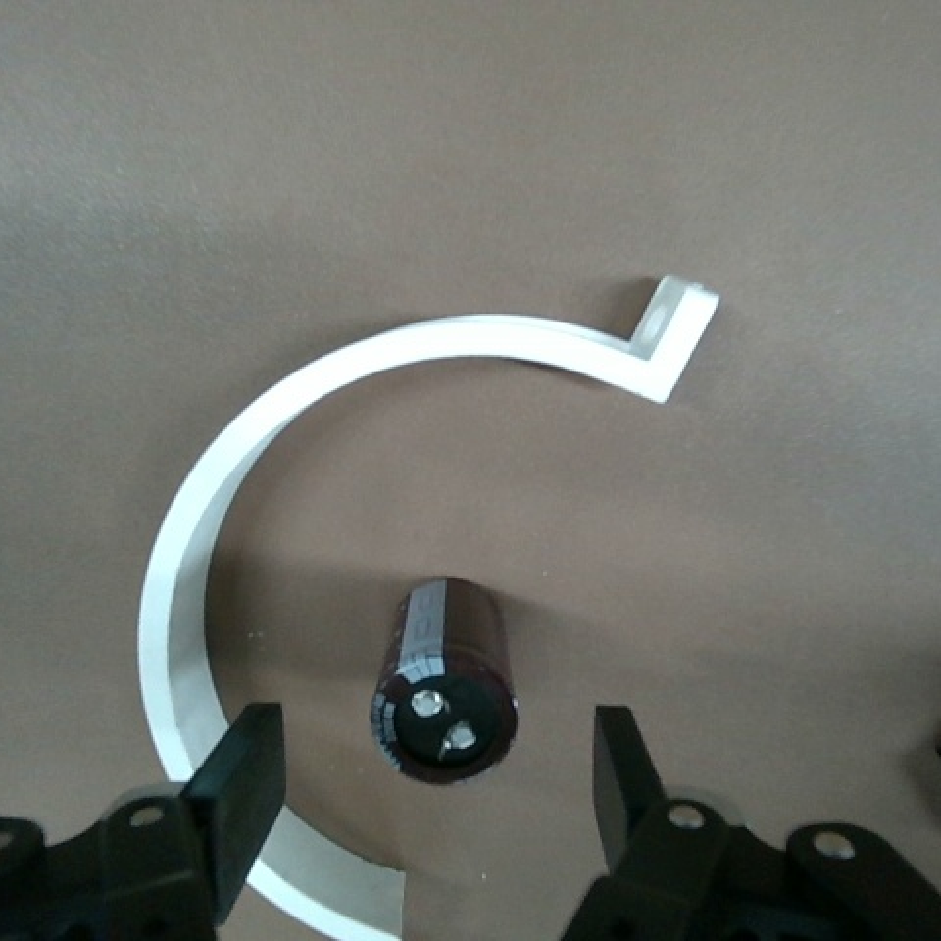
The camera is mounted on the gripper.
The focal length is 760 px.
For a two-finger grasp, how wide is the capacitor at column 442, row 677 in centimetres? A rough figure will do.
3 cm

Work out how far the brown table at column 871, row 197 is from the camera's viewpoint.
1. 7 cm
2. 17 cm
3. 11 cm
2. 17 cm

What's the z-distance of the white C-shaped clamp at column 244, row 471 from the camera?
1. 36 cm
2. 17 cm
2. 17 cm

How far into the scene is the capacitor at column 442, row 677, counting from the camera?
1. 15 cm
2. 7 cm
3. 30 cm
1. 15 cm

Now find how far the white C-shaped clamp at column 244, row 471 is from the brown table at column 871, row 197.
1. 29 cm
2. 16 cm
2. 16 cm

